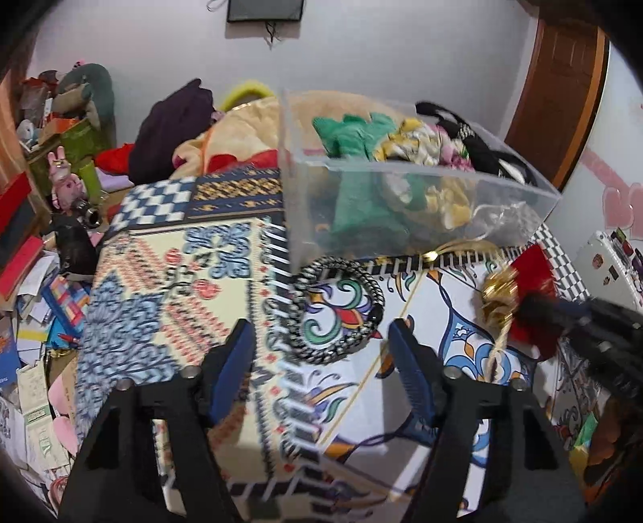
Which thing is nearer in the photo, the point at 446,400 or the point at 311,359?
the point at 446,400

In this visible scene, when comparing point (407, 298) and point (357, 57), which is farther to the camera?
point (357, 57)

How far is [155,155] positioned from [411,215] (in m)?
0.71

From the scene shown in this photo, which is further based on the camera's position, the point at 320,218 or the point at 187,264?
the point at 187,264

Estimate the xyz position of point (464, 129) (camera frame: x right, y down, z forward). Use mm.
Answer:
(127, -116, 171)

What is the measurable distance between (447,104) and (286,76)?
1188 millimetres

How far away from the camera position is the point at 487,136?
231 millimetres

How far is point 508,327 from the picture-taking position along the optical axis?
124 mm

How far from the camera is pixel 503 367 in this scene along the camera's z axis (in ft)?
0.39

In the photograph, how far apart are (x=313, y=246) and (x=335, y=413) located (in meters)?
0.09

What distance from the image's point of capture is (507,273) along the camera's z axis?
0.13 m

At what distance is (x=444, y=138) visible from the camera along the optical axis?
15.2 centimetres

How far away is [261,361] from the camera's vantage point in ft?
0.38

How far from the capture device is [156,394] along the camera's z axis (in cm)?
5.9

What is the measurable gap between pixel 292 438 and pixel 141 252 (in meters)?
0.16

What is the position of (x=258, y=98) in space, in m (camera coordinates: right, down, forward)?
(-0.373, -0.947, 1.193)

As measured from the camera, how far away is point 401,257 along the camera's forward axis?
174mm
